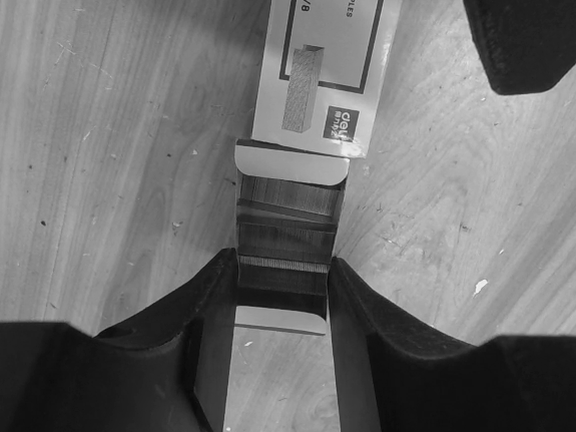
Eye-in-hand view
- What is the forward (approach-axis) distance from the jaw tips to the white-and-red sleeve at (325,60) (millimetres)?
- 31 millimetres.
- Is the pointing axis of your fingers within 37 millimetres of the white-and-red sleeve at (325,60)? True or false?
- False.
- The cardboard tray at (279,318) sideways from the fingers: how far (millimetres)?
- 1 millimetre left.
